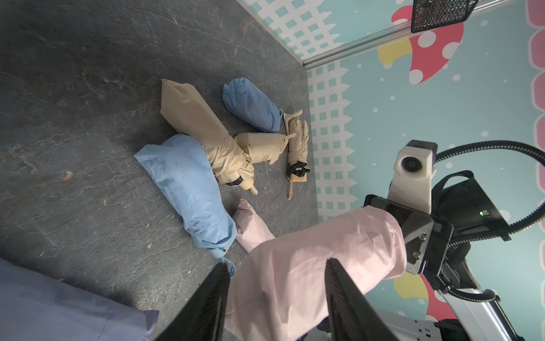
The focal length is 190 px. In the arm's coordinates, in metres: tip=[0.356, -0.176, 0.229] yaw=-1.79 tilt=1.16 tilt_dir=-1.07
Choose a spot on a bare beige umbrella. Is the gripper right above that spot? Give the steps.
Bare beige umbrella: at (186, 110)
Where the gripper would land: (101, 236)
Error right in the picture: about 0.050 m
Error up in the picture: about 0.140 m
Picture right, in the arm's axes = (cos(yaw), sin(yaw)) = (cos(-1.79), sin(-1.79)) = (-0.217, -0.976)
Picture up, in the arm's axes = (-sin(yaw), cos(yaw)) = (0.976, -0.217)
Move = error right * picture right + error up * picture up = 0.050 * (-0.217, -0.976) + 0.140 * (0.976, -0.217) = (0.126, -0.079) m
Target = tip + move = (0.356, -0.176) + (0.126, -0.079) = (0.482, -0.255) m
Length of the move = sqrt(0.126^2 + (-0.079)^2) = 0.149 m
Lined up (within 0.02 m)? 0.149 >= 0.02, so no
